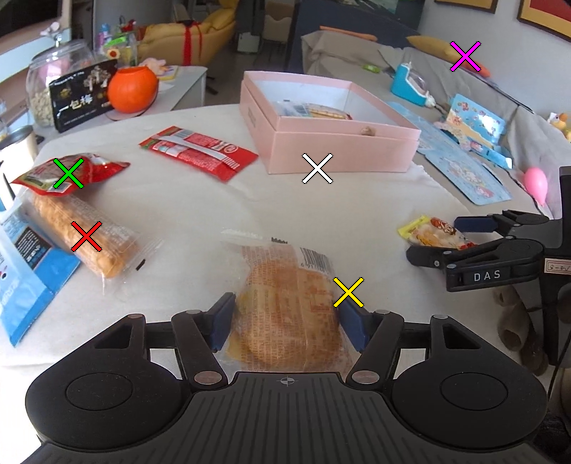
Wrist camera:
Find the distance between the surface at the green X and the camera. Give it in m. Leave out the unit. 0.180
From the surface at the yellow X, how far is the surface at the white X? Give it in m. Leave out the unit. 0.155
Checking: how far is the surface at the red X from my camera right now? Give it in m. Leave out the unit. 0.150
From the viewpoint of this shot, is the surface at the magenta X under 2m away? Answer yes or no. yes
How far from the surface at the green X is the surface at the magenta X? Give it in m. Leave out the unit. 1.842
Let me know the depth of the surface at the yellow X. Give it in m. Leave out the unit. 0.195
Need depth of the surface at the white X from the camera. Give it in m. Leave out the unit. 0.293
